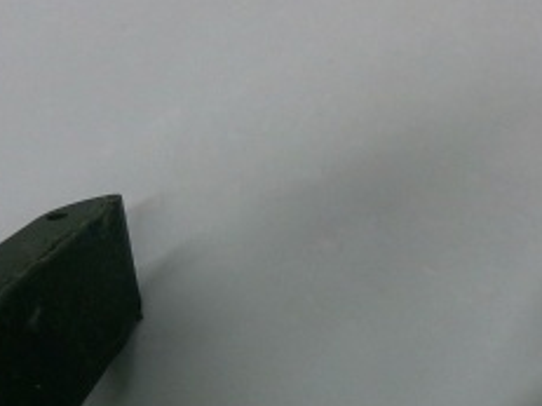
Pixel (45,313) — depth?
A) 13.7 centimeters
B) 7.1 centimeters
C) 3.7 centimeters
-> B
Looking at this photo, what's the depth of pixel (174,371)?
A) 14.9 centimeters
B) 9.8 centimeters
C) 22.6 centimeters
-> B
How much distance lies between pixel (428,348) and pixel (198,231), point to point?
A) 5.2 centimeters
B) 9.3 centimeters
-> A
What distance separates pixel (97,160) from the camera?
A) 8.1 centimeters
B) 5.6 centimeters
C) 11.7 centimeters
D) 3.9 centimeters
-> C
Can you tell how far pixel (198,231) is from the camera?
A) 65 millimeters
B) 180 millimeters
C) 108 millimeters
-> C
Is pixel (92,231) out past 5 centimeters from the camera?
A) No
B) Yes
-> B
